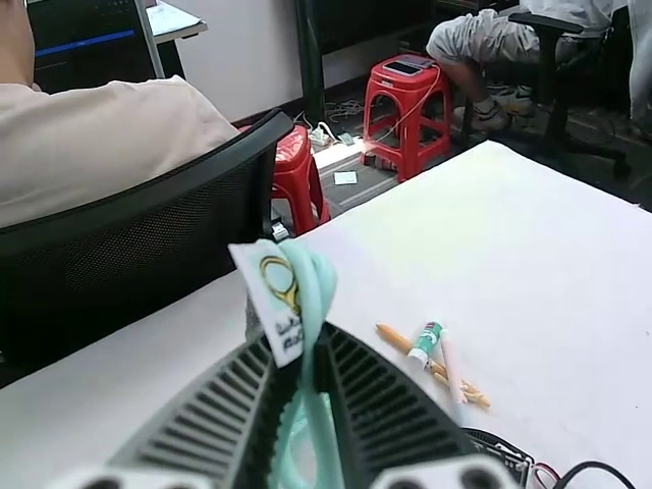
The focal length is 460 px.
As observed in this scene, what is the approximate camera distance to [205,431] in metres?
0.09

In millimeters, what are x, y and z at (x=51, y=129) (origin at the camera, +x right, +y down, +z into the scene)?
(-320, -136, 537)

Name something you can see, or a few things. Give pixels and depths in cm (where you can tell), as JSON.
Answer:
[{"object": "bunched teal pouch", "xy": [311, 270]}, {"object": "pencil", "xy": [392, 334], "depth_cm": 51.9}, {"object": "tag", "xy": [266, 303], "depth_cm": 11.5}]

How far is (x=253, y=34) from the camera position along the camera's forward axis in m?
2.39

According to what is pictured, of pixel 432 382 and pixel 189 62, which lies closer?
pixel 432 382

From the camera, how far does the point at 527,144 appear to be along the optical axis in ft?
6.84

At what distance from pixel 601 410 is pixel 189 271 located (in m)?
0.52

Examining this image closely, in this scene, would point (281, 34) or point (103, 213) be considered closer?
point (103, 213)

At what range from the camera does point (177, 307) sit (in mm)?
614

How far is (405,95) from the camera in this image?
1.91 metres

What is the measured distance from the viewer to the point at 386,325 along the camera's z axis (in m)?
0.54

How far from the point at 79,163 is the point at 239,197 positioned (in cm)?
20.5

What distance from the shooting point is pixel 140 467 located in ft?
0.27

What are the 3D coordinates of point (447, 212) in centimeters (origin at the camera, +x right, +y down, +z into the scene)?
(18.0, -5.1, 68.5)

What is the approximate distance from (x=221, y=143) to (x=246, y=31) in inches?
78.37

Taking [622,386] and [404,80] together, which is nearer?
[622,386]

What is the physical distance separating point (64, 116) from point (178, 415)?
566 millimetres

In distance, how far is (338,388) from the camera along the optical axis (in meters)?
0.10
